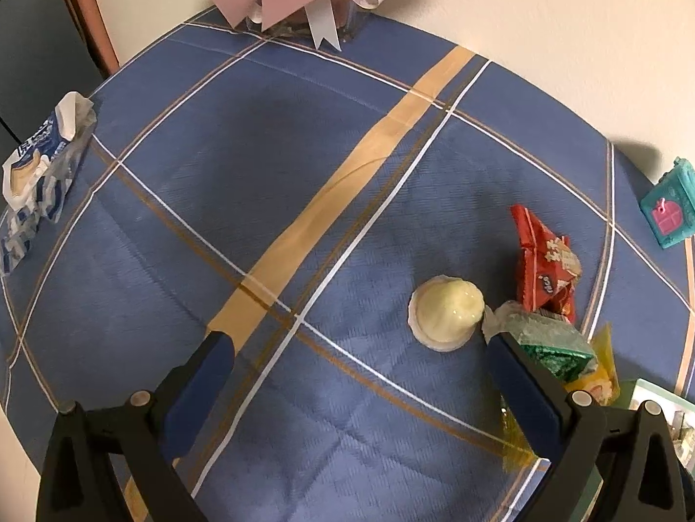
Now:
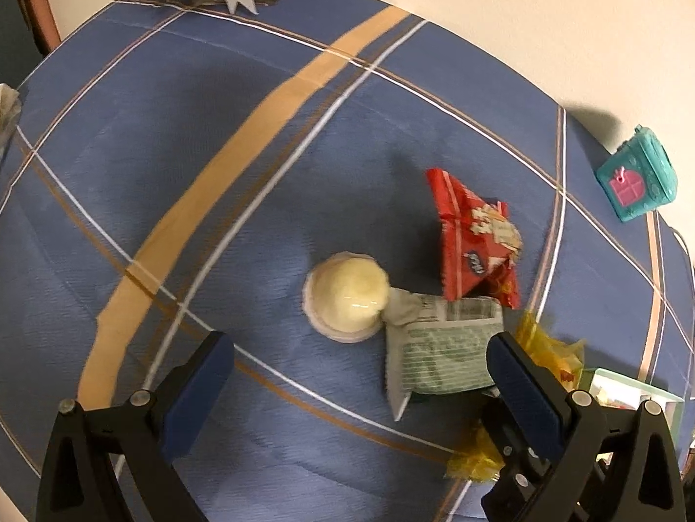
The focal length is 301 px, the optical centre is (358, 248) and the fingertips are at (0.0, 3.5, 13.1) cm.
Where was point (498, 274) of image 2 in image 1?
[562, 296]
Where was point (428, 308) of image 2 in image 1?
[512, 323]
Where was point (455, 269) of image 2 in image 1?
[531, 289]
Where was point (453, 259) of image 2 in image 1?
[530, 281]
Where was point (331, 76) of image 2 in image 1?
[418, 118]
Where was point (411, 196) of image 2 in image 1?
[493, 228]
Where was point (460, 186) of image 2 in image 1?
[537, 220]
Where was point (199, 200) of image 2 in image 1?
[311, 225]
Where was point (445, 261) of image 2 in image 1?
[524, 283]
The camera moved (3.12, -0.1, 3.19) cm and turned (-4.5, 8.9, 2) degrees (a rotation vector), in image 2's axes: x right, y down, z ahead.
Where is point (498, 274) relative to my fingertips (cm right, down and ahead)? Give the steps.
Same point in image 1: (562, 296)
Lens distortion: too large to triangulate
Estimated depth ≈ 15.6 cm
Right of the camera ≈ 7.9 cm
Down from the camera ≈ 1.4 cm
From the fingertips = (right, down, depth) − fingertips = (7.9, 1.4, 15.6) − (0.0, 3.5, 13.1) = (7.9, -2.1, 2.5) cm
Is that point where the fingertips would close? no
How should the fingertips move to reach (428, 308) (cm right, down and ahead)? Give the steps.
Same point in image 1: (512, 323)
Lens distortion: too large to triangulate
Estimated depth ≈ 13.9 cm
Right of the camera = (x − centre x) × depth ÷ focal length = (428 − 358) × 13.9 ÷ 301 = 3.2 cm
Down from the camera = (y − centre y) × depth ÷ focal length = (308 − 248) × 13.9 ÷ 301 = 2.8 cm
From the fingertips = (right, down, depth) − fingertips = (3.2, 2.8, 13.9) − (0.0, 3.5, 13.1) = (3.2, -0.7, 0.8) cm
Is that point where the fingertips would close? maybe
